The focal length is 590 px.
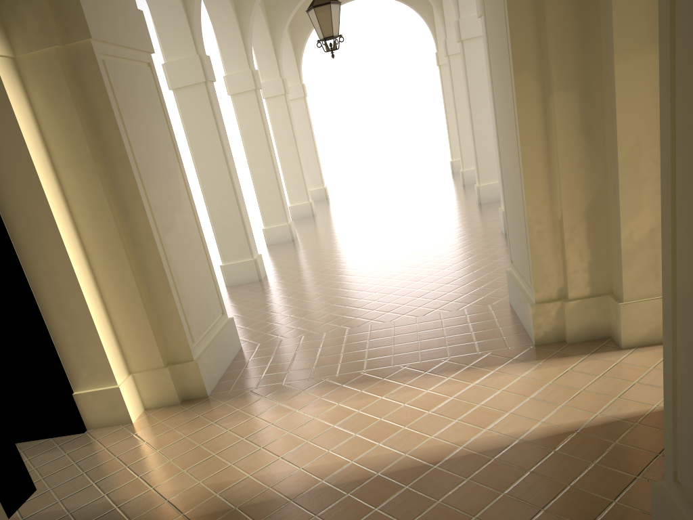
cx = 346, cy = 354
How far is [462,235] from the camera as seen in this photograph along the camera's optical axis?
11.4m

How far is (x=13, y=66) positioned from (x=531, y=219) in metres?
4.89

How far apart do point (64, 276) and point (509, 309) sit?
487 cm

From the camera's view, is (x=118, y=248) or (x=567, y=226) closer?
(x=567, y=226)

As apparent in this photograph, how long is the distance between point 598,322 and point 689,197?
371cm

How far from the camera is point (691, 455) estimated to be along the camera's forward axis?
2.60 metres

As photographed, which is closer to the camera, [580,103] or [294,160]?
[580,103]

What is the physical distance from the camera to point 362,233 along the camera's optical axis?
1379 centimetres

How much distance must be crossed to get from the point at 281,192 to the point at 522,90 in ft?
33.1

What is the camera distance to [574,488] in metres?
3.79

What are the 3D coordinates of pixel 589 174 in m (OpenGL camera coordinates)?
(2.16, 1.60, -5.28)

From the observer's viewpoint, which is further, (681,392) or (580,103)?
(580,103)

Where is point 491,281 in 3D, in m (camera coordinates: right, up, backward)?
(2.03, 1.02, -8.29)

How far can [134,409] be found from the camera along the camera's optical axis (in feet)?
20.7

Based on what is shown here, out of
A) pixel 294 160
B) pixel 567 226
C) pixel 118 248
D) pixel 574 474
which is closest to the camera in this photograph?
pixel 574 474

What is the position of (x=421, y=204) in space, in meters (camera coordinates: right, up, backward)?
(2.04, 4.04, -16.01)

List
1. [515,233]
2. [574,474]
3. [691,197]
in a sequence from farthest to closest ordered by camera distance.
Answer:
[515,233], [574,474], [691,197]

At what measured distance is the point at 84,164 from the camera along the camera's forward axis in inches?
221

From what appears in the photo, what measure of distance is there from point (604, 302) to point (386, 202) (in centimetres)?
1287

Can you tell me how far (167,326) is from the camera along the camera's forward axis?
247 inches

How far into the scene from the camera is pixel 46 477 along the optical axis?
18.0 ft

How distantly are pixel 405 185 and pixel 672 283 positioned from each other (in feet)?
62.6

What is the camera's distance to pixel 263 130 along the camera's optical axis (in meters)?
14.0
